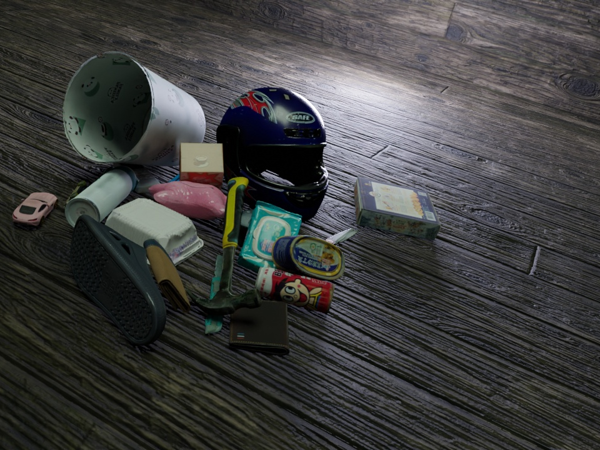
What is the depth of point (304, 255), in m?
1.006
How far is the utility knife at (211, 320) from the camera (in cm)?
98.6
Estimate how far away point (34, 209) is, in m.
1.081
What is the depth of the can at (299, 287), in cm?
99.1
